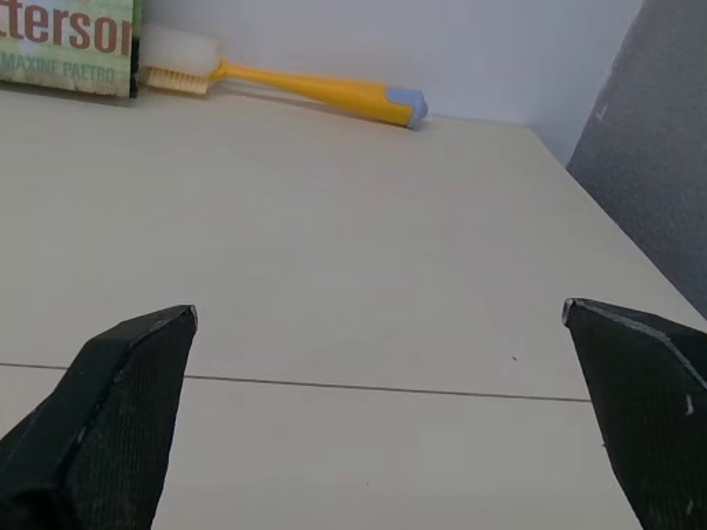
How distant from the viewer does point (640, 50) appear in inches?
23.54

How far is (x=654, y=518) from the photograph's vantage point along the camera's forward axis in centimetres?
7.7

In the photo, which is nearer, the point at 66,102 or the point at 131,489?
the point at 131,489

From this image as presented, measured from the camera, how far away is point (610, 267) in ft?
1.357

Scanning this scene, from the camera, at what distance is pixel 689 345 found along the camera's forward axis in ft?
0.248

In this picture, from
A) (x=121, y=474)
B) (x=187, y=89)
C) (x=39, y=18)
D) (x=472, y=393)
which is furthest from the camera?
(x=187, y=89)

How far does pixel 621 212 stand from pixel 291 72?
39.1cm

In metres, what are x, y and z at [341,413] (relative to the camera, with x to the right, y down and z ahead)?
(-0.006, 0.066, 0.239)

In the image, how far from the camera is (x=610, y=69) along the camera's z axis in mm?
638

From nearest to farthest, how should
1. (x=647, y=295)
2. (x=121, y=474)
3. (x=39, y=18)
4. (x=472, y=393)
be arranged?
(x=121, y=474) < (x=472, y=393) < (x=647, y=295) < (x=39, y=18)

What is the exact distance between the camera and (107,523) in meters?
0.064

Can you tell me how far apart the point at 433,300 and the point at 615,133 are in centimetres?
42.4

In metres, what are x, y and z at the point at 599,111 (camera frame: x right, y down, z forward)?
(0.292, -0.182, 0.655)

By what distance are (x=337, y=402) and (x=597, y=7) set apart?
1.836ft

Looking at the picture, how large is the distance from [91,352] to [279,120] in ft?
1.567

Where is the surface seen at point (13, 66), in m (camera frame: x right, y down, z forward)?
(-0.303, -0.177, 0.463)

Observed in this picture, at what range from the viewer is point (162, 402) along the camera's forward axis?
0.275 feet

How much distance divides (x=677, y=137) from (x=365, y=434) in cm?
48.0

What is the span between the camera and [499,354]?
0.297 meters

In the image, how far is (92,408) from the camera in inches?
2.48

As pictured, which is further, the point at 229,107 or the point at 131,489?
the point at 229,107

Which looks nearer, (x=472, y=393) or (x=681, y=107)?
(x=472, y=393)

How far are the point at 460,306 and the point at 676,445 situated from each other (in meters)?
0.255
